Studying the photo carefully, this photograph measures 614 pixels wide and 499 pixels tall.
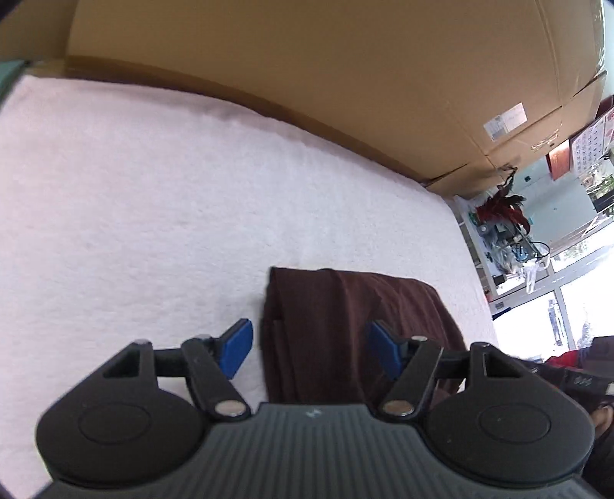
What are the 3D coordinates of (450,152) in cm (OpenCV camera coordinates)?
(25.3, -19.3, 45.6)

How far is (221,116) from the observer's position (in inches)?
10.43

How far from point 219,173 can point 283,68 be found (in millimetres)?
138

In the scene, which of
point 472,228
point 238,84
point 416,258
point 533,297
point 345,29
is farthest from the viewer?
point 533,297

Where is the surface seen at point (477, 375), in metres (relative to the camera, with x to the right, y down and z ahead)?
(0.048, 0.034, 0.068)

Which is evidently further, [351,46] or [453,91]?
[453,91]

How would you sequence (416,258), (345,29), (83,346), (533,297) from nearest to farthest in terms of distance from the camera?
(83,346) < (345,29) < (416,258) < (533,297)

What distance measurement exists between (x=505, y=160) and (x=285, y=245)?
1.931ft

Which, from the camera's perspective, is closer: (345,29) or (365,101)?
(345,29)

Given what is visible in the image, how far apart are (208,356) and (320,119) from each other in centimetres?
34.4

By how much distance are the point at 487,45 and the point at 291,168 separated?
29.3cm

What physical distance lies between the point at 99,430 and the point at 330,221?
0.927 ft

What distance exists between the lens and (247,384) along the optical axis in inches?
7.09

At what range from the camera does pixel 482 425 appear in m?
0.05

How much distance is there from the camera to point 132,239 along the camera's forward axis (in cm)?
16.6

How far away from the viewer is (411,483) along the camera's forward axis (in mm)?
37

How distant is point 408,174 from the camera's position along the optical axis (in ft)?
1.72

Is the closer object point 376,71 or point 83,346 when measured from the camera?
point 83,346

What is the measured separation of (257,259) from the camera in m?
0.23

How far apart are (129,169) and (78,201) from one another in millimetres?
50

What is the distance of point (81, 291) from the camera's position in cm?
13.2

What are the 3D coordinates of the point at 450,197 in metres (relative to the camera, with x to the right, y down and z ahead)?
(0.359, -0.156, 0.670)

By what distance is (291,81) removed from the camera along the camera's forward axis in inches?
10.87
